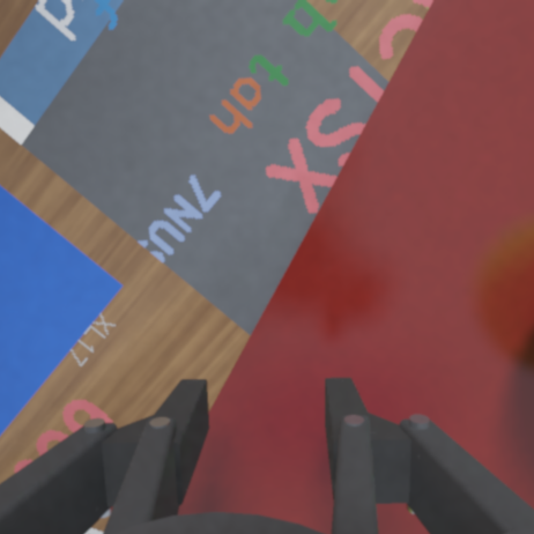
- If you want to line up with point (461, 334), is it a left or a right move?
- Right.
- If you want to line up with point (23, 349), is it a left or a right move?
- Left.
- If you want to line up with point (458, 9), is it a left or a right move?
- Right.
- What's the approach distance from the fingertips to point (461, 334)? I need it in mm.
- 36 mm.
- Should the gripper go up or down in the onboard camera view so it's aimed squarely at point (458, 9)?
- Up.
